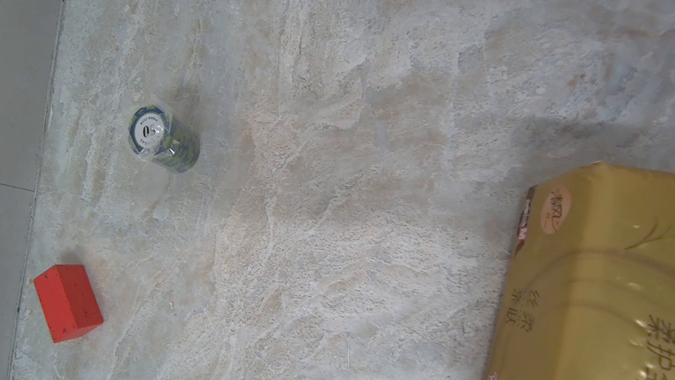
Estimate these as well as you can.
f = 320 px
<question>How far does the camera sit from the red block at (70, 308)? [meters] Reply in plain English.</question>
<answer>From the viewpoint of this photo, the red block at (70, 308) is 0.267 meters away.</answer>
